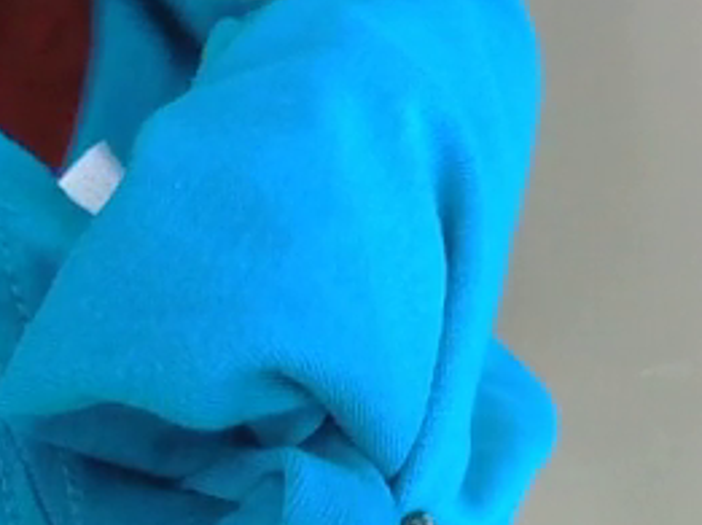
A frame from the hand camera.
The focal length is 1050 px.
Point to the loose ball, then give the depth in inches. The camera can't see the loose ball from here.
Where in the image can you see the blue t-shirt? column 286, row 324
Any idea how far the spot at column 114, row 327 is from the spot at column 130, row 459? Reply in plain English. It's about 0.7in.
